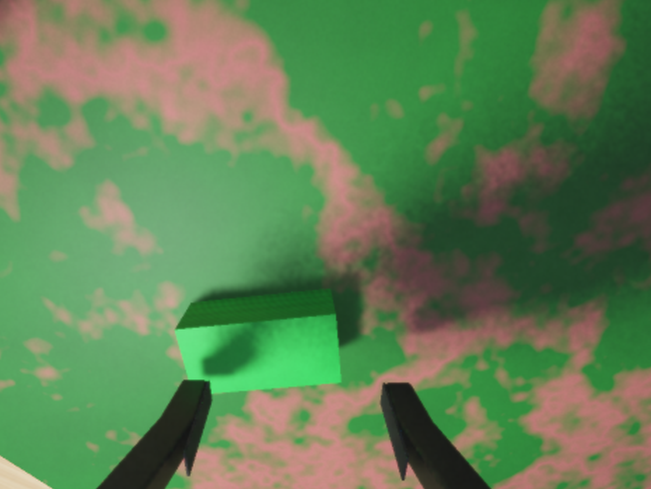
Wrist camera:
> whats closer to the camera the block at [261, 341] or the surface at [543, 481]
The block at [261, 341] is in front.
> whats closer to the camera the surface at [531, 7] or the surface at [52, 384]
The surface at [531, 7] is in front.
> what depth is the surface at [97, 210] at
The depth is 12.7 cm.
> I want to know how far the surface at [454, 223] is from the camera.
About 14.0 cm.
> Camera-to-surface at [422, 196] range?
Around 13.6 cm.
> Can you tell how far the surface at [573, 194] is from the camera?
About 14.0 cm.
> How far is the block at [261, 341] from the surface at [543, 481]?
~17.6 cm
